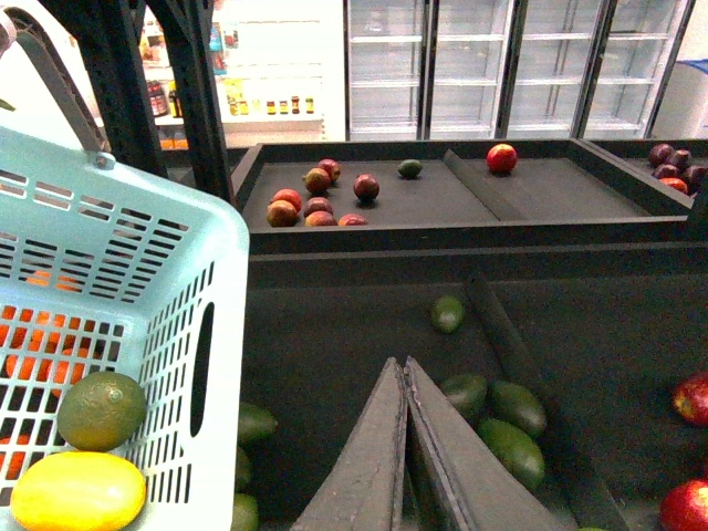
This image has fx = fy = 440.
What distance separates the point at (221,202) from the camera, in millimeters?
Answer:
383
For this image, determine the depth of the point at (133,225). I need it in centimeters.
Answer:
38.0
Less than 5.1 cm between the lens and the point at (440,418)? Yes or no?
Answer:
No.
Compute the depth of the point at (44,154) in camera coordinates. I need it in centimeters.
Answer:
31.1
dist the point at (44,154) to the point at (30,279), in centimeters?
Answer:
16.7
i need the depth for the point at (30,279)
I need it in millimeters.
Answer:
418
